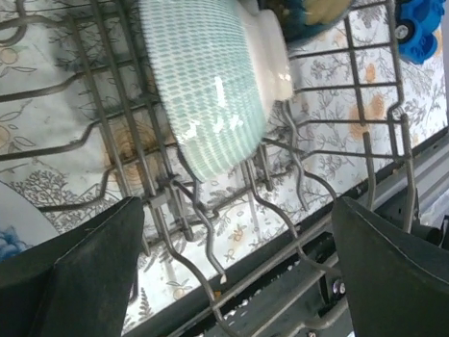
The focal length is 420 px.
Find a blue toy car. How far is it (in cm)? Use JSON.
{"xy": [418, 14], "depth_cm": 46.4}
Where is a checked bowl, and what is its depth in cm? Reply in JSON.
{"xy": [206, 72], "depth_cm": 17.8}
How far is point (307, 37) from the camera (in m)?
0.242
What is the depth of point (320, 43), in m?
0.386
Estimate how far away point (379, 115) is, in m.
0.465
